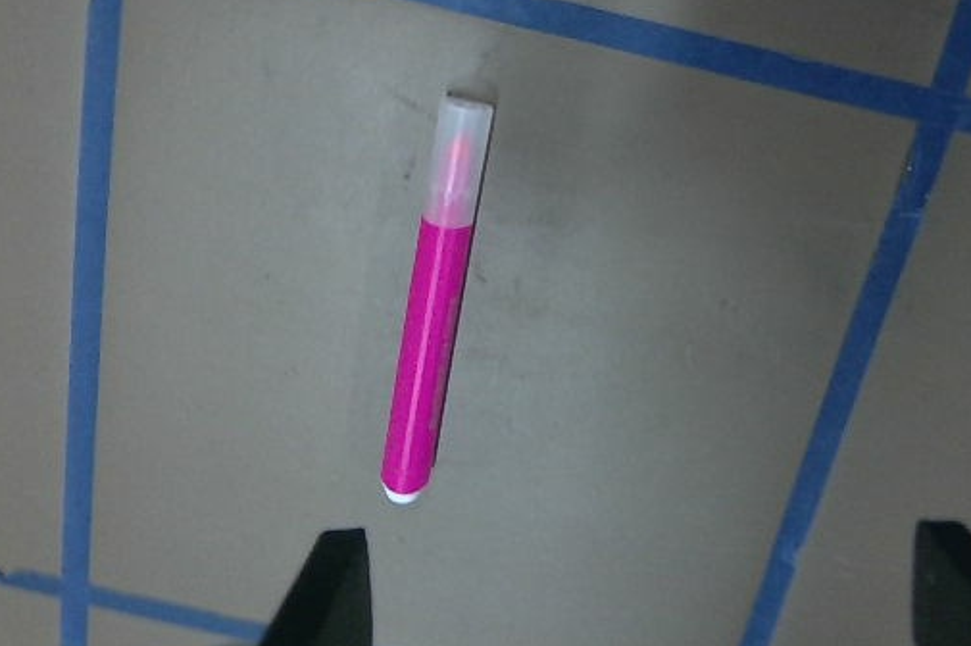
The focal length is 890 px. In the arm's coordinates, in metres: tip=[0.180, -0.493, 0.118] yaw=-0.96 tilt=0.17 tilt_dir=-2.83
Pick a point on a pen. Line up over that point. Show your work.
Pen: at (431, 325)
Spot straight below the gripper: (627, 302)
Error right in the image ≈ -0.060 m
Error up in the image ≈ -0.003 m
Image right, in the arm's axes = (cos(yaw), sin(yaw)) = (cos(-0.96), sin(-0.96)) = (0.574, -0.819)
Image up, in the arm's axes = (-sin(yaw), cos(yaw)) = (0.819, 0.574)
Move = error right · image right + error up · image up = -0.060 · (0.574, -0.819) + (-0.003) · (0.819, 0.574) = (-0.037, 0.047) m
Goal = tip + move = (0.180, -0.493) + (-0.037, 0.047) = (0.143, -0.446) m
Length of the move = √((-0.037)² + 0.047²) = 0.060 m
Already lined up (within 0.02 m)? 0.060 ≥ 0.02, so no
